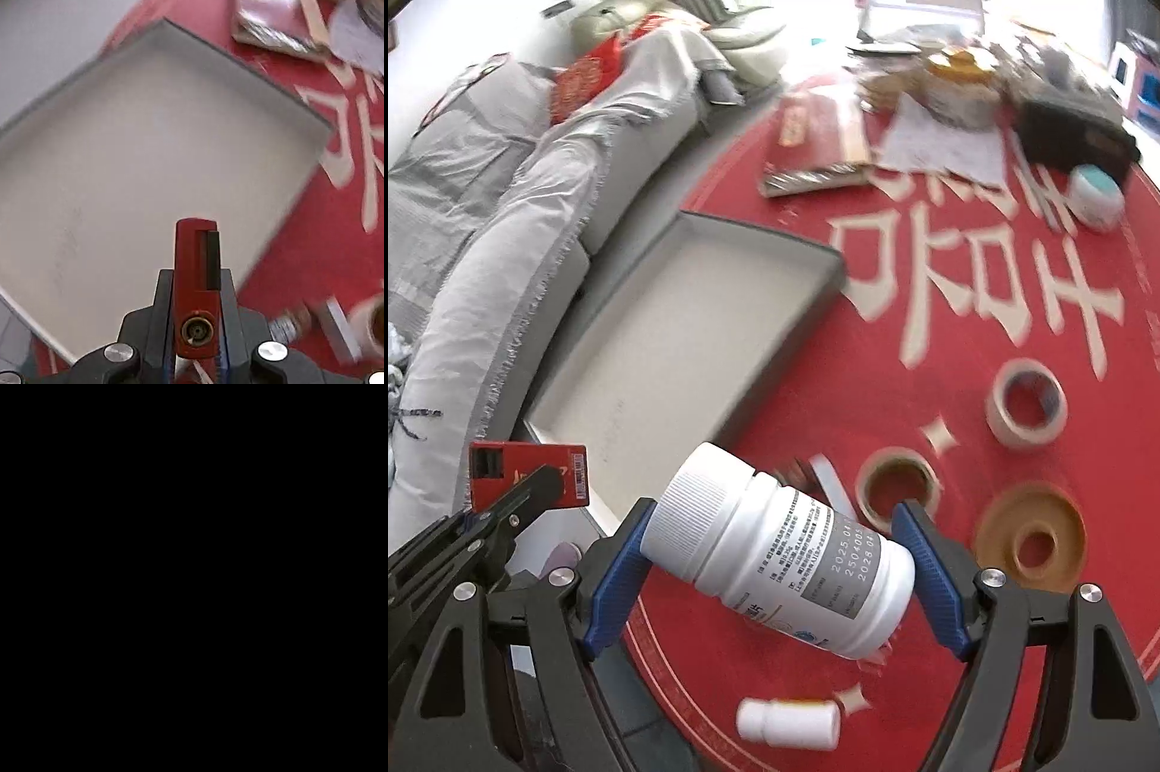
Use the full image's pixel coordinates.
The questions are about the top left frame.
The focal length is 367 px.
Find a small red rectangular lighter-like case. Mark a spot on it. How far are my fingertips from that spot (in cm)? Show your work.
Where the fingertips would meet: pixel (191, 285), depth: about 13.1 cm
Small red rectangular lighter-like case: pixel (197, 278), depth: about 8.0 cm
Forward = object depth - fingertip depth = 8.0 - 13.1 = -5.1 cm
Right of the fingertips: about 0.1 cm
Down from the fingertips: about -1.5 cm
Total distance = sqrt(forward^2 + right^2 + down^2) = sqrt((-5.1)^2 + 0.1^2 + (-1.5)^2) = 5.3 cm
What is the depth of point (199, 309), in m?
0.077
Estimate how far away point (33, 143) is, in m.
0.288
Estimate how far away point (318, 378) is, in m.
0.064
